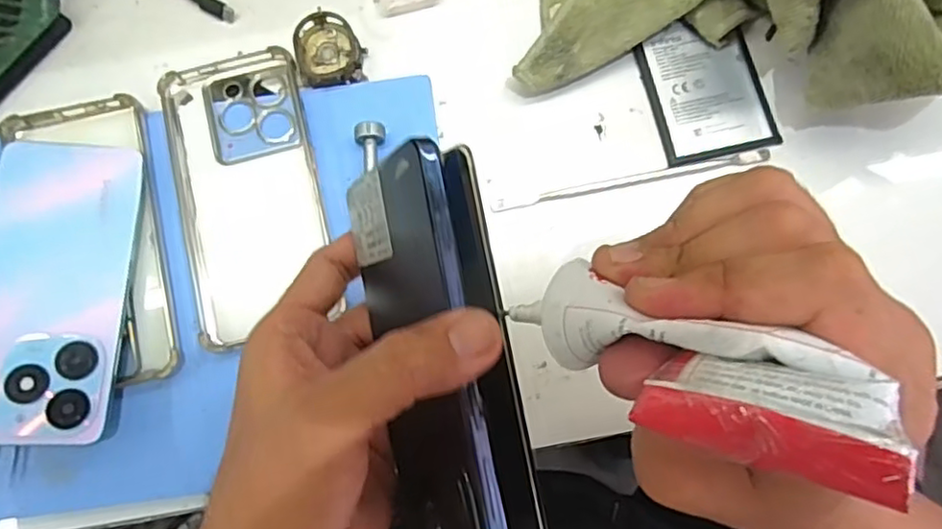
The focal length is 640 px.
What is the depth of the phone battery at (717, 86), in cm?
38.4
